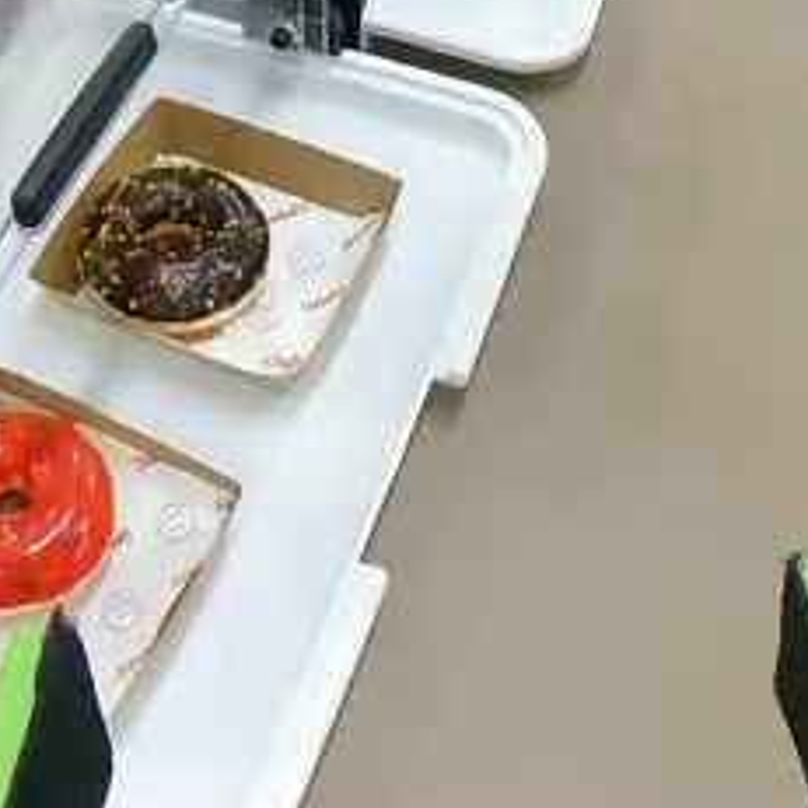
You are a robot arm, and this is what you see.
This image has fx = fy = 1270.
the chocolate donut located at (173, 250) real width: 9.2 centimeters
